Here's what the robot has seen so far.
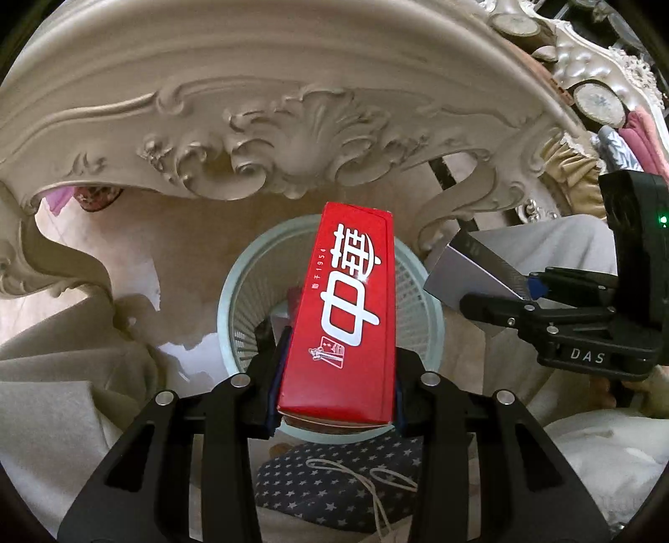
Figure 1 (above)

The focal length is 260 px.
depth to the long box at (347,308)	89 millimeters
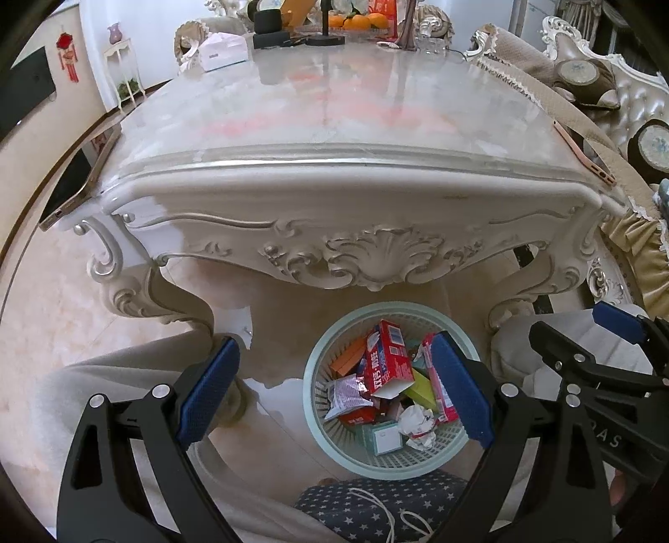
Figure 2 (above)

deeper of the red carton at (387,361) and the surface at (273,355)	the surface at (273,355)
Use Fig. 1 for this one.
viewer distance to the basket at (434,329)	288 millimeters
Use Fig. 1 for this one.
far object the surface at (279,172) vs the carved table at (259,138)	the surface at (279,172)
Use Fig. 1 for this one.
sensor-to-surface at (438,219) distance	476 millimeters
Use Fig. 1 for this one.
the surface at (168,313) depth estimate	403 millimeters
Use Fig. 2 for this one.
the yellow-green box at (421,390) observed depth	324 millimeters
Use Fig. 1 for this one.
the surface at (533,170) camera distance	287 millimeters
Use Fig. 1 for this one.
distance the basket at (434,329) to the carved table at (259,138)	272 millimeters
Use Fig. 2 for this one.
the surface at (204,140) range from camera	154 millimeters
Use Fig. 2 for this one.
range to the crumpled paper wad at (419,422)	304 millimeters
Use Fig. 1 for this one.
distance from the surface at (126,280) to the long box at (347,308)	517 millimeters
